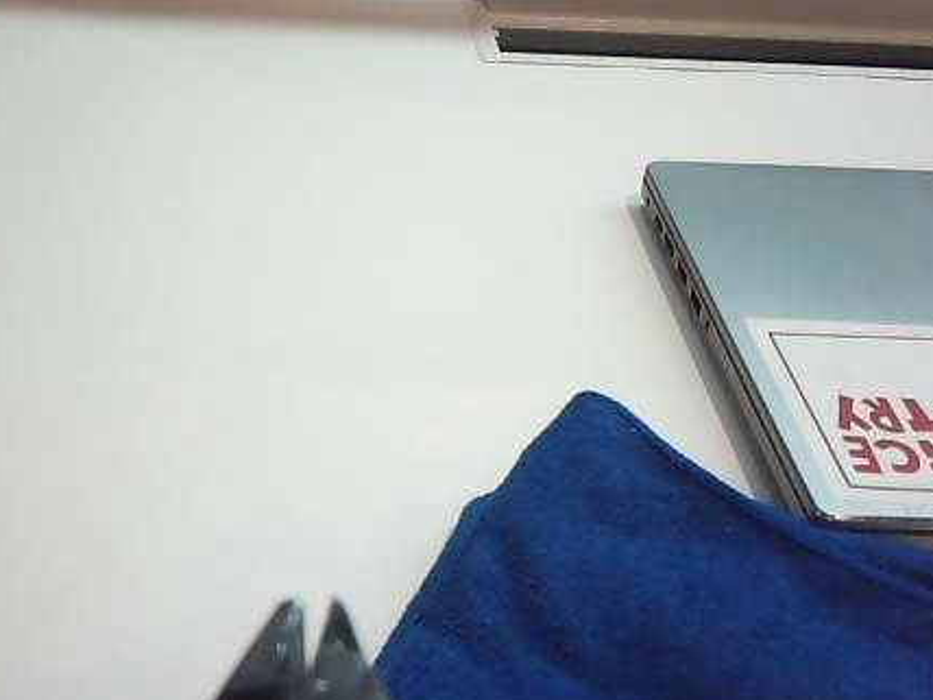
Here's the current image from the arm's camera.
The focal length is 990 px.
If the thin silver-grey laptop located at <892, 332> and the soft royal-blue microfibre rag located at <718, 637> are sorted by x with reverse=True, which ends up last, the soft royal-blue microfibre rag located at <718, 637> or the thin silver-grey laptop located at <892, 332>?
The soft royal-blue microfibre rag
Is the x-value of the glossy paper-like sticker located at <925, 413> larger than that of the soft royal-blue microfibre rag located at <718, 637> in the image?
Yes
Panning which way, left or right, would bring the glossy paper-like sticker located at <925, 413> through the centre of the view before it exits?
Right
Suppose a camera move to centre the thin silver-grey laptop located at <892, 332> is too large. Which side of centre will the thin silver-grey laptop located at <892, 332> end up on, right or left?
Left
